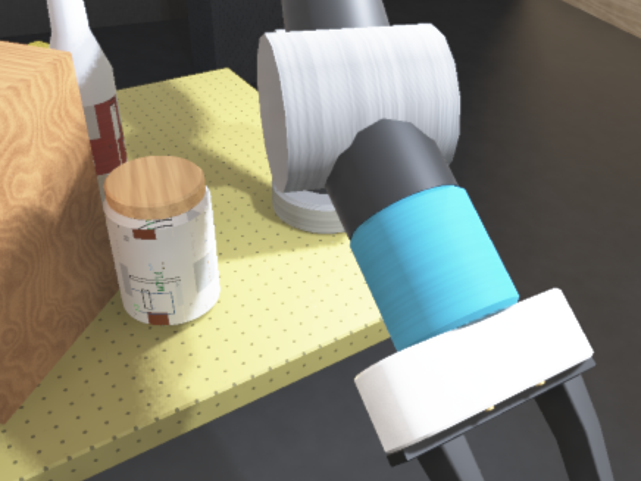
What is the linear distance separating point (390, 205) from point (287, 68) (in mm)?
85

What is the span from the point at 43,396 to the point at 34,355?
3.2cm

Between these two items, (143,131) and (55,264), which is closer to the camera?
(55,264)

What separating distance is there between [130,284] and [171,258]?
48 mm

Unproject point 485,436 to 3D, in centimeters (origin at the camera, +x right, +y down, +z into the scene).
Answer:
(32.4, 38.3, 137.5)

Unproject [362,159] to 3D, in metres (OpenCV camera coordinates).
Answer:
(0.021, -0.041, 0.361)

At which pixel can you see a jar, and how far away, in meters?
[162, 239], 0.552 meters

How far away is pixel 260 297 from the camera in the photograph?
0.641 meters

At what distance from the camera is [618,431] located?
1.380 meters

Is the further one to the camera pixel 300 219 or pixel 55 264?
pixel 300 219

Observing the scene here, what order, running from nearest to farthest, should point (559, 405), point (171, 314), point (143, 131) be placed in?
point (559, 405), point (171, 314), point (143, 131)

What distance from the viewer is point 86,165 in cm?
56.4

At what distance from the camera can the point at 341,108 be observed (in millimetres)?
357

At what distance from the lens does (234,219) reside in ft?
2.423

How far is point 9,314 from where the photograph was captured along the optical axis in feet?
1.675

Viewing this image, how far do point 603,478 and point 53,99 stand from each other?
1.396ft

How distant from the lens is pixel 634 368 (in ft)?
4.978

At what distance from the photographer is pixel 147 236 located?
1.801ft
